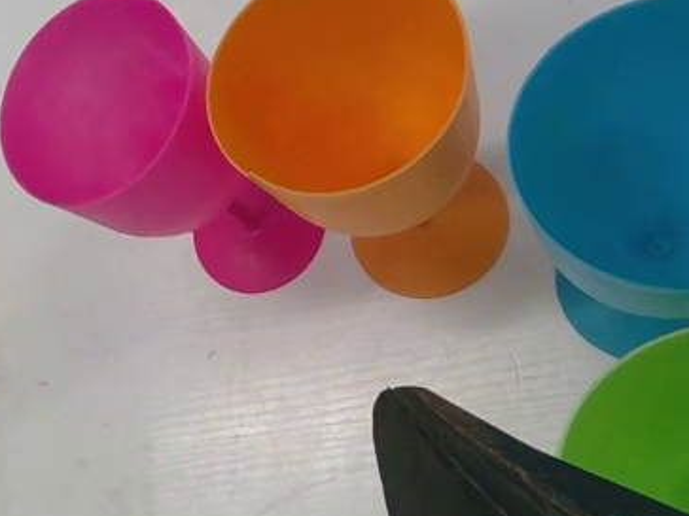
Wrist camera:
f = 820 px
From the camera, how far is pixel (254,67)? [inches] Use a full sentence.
From the viewpoint of this photo, pixel (254,67) is 11.4 inches away.
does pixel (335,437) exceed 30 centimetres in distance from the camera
yes
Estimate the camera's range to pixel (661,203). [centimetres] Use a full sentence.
Pixel (661,203) lies at roughly 32.4 centimetres from the camera.
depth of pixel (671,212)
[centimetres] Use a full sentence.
The camera sees pixel (671,212) at a depth of 32.7 centimetres.
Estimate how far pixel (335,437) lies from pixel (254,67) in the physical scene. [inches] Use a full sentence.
The direct distance between pixel (254,67) and pixel (335,437) works out to 7.6 inches.
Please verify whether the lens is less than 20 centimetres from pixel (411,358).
no
